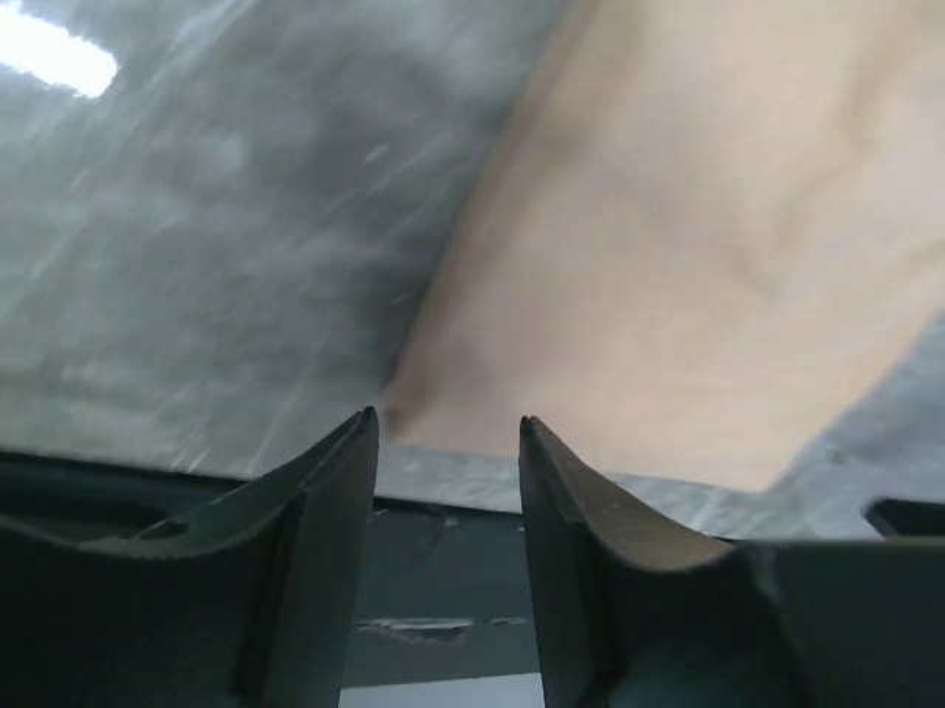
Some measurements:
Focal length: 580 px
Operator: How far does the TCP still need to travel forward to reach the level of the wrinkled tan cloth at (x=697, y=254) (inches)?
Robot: Something like 3.0 in.
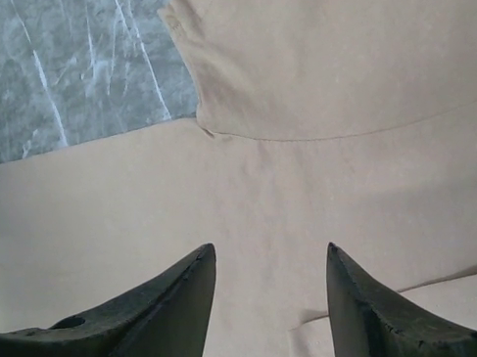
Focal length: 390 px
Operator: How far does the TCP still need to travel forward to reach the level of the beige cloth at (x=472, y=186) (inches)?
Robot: Something like 2.7 in.
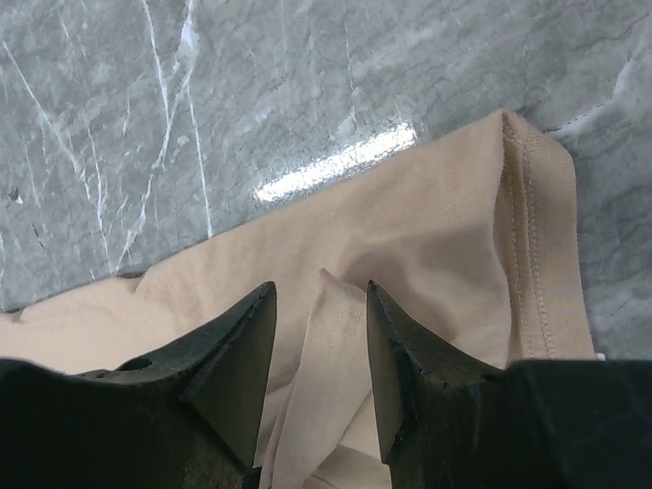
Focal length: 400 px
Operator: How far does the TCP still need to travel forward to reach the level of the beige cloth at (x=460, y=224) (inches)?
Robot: Something like 0.8 in.
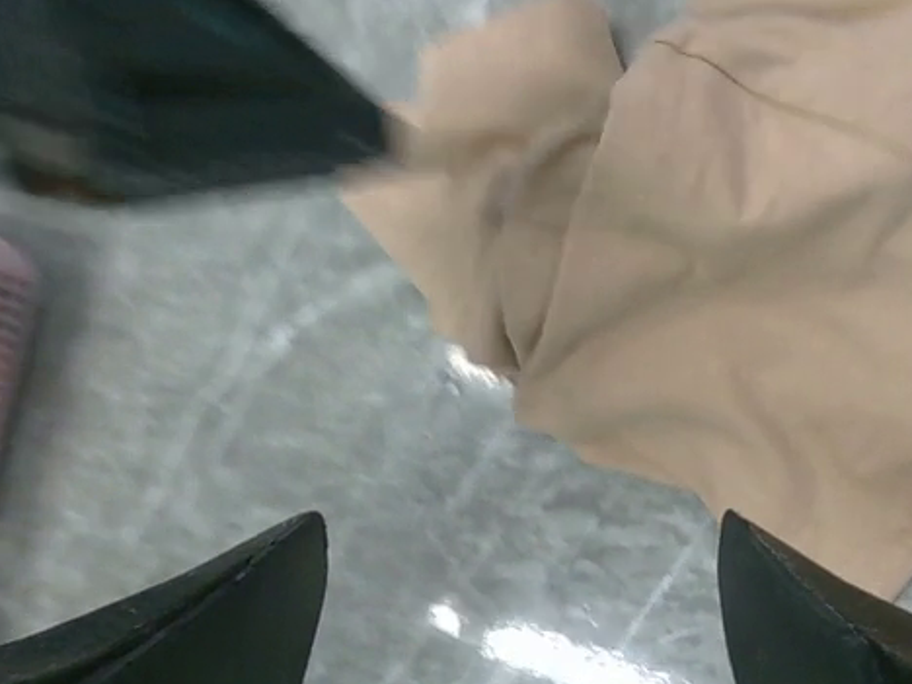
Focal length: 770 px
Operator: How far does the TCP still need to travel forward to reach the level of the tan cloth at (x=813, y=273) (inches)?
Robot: Something like 6.7 in.
